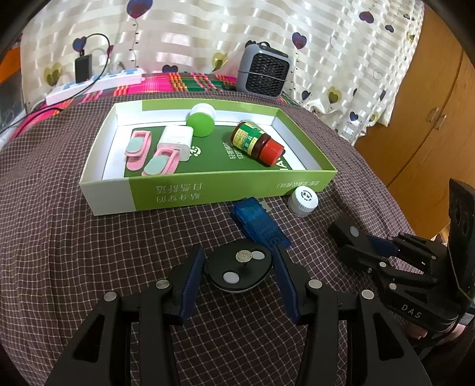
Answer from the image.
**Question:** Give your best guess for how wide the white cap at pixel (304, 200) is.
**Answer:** ~25 mm

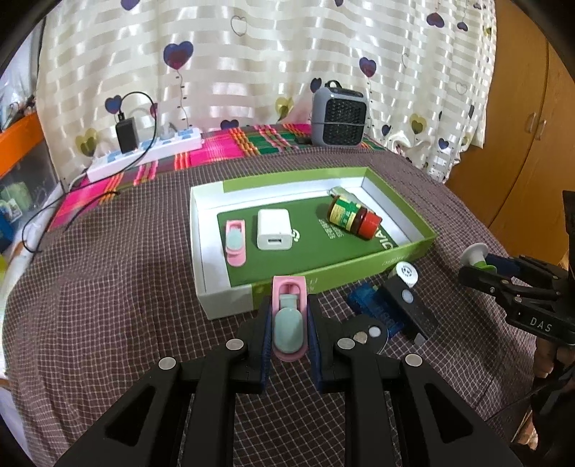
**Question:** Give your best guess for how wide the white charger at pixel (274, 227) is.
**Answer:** ~32 mm

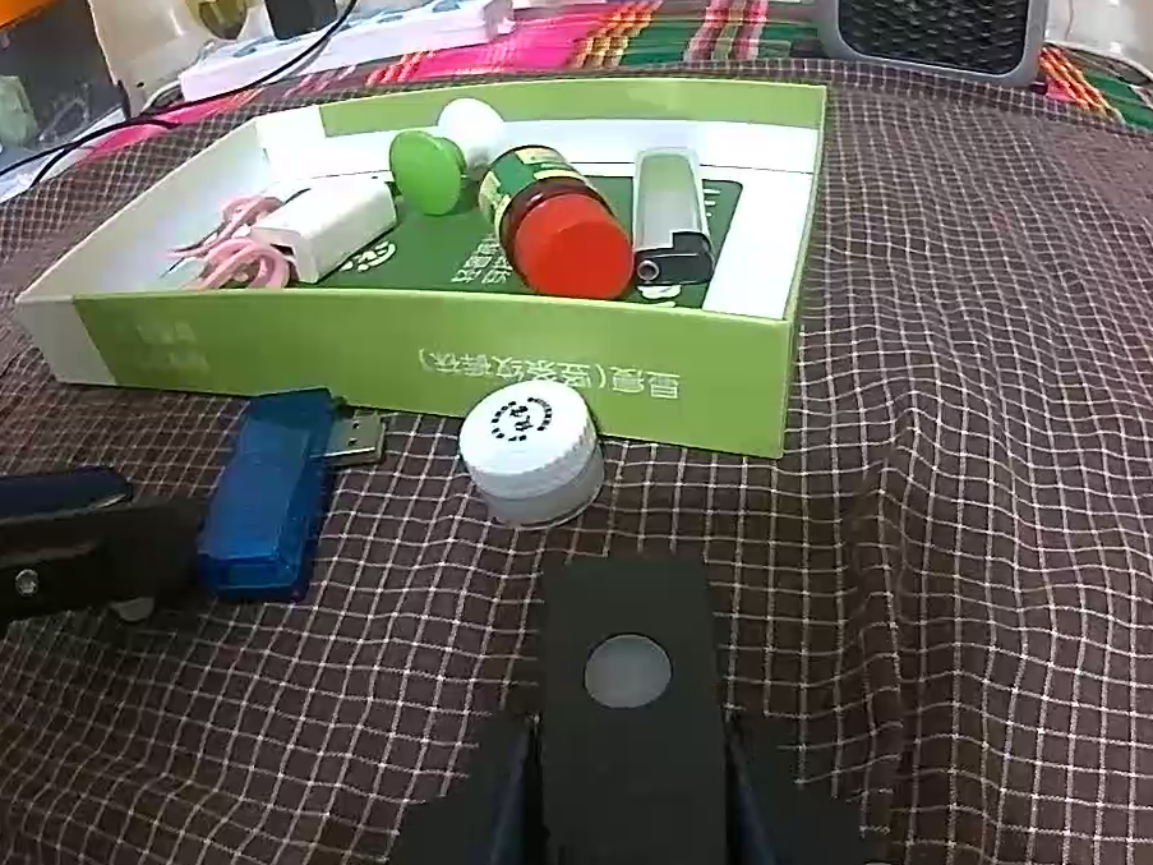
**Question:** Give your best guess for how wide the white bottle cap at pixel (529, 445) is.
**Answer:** ~26 mm

